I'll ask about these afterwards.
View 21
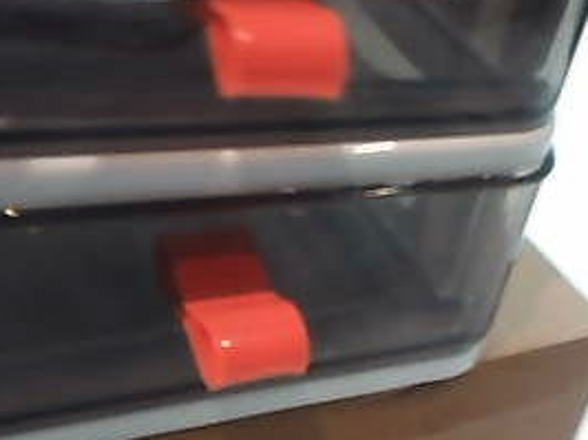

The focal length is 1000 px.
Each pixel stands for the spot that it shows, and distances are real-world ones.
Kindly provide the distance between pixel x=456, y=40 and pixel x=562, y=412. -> roughly 11.0cm
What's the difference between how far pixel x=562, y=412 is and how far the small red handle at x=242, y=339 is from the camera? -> roughly 8.1cm
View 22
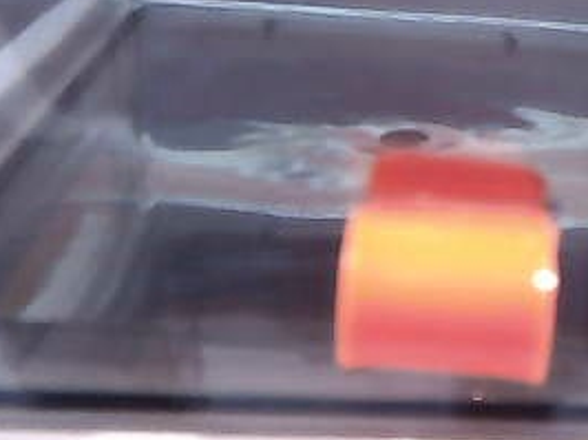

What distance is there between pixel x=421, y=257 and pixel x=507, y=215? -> roughly 0.9cm
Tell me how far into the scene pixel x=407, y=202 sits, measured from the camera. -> roughly 8.3cm
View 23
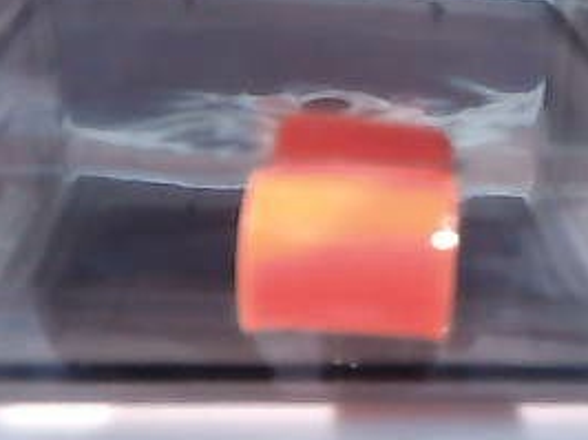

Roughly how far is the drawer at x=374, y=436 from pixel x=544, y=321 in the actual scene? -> roughly 2.0cm
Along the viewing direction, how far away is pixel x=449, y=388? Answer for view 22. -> roughly 9.2cm
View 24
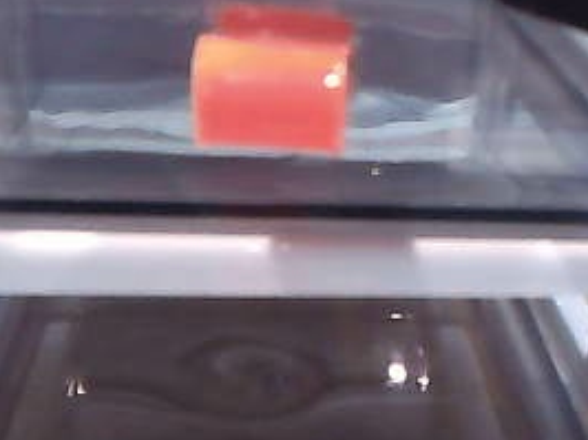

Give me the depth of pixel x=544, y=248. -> roughly 11.7cm
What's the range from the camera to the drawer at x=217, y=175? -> roughly 11.0cm
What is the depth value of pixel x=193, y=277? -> roughly 11.6cm
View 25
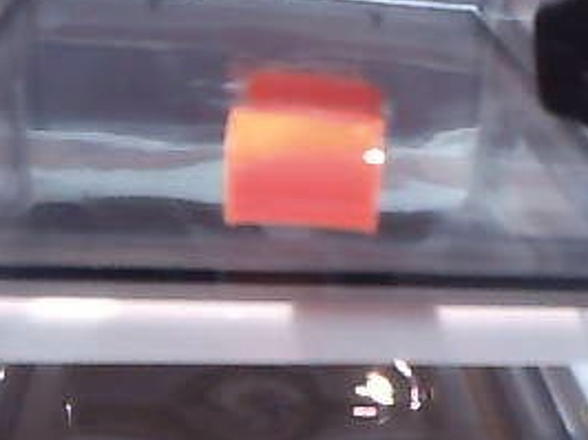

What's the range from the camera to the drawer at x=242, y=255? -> roughly 11.2cm
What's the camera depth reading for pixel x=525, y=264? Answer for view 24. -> roughly 11.8cm
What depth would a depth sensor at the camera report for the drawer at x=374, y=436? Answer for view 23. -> roughly 9.2cm
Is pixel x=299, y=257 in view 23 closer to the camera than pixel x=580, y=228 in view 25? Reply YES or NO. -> YES
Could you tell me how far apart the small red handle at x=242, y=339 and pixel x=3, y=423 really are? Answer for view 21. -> roughly 4.1cm
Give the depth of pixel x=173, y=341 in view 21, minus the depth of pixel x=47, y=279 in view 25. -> 5.9cm
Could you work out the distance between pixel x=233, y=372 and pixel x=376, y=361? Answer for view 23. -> roughly 1.3cm
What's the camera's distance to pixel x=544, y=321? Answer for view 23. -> roughly 9.5cm
